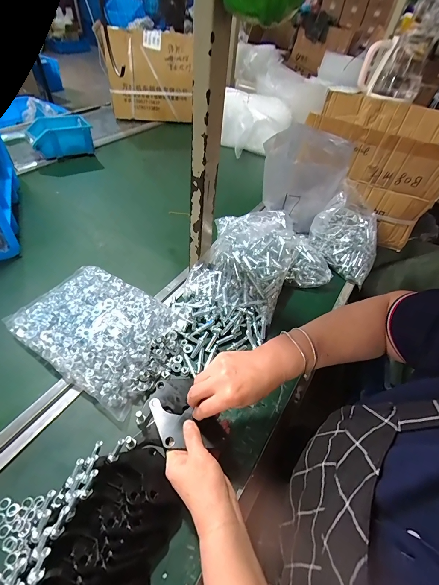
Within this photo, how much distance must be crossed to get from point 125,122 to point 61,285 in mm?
928

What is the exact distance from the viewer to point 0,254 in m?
0.578

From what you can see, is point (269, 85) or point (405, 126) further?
point (269, 85)

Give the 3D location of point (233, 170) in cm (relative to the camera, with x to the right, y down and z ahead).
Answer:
(5.5, -46.7, 107.2)

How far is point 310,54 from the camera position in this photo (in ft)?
5.368

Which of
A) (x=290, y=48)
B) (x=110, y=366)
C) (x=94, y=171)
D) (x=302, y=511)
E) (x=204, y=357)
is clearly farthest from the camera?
(x=290, y=48)

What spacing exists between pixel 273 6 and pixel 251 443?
0.504 metres

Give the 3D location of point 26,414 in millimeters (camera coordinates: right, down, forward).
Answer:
(-268, 170, 391)

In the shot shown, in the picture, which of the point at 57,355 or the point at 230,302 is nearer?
the point at 57,355

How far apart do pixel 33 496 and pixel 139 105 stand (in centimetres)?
128.8

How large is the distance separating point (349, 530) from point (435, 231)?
4.989ft

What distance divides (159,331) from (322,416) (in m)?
0.340

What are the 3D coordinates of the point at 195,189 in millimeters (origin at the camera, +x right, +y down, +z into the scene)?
(-37, -160, 435)

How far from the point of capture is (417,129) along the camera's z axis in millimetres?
786

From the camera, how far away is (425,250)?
93.4 centimetres

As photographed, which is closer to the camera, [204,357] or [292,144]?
[204,357]

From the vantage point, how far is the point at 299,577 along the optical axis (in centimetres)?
21.7

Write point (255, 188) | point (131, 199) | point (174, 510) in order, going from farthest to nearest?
point (255, 188) > point (131, 199) > point (174, 510)

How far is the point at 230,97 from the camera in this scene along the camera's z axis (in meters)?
1.010

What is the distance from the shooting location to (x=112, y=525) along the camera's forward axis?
11.99 inches

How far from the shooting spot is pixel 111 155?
37.28 inches

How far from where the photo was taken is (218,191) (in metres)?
1.134

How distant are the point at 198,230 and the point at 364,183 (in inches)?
16.87
